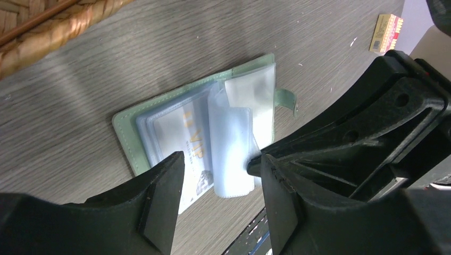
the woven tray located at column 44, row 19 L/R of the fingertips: left
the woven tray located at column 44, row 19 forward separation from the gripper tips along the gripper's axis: 19 mm
